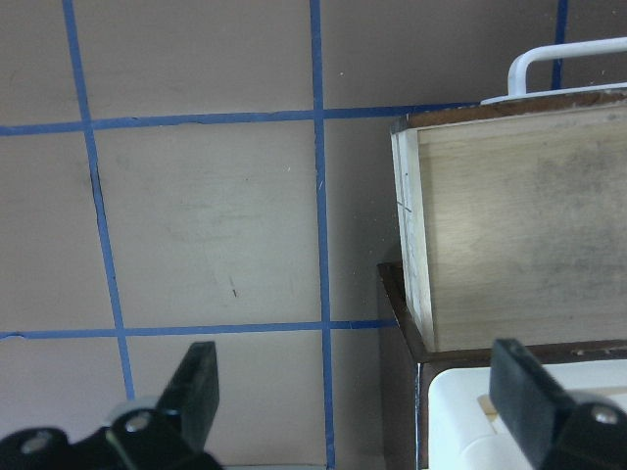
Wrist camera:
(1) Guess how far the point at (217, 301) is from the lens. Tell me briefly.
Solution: It's about 52.0 cm away.
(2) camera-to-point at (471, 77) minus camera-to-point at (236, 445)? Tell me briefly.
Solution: Depth difference is -10.7 cm.
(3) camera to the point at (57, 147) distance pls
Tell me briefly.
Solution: That's 47.9 cm.
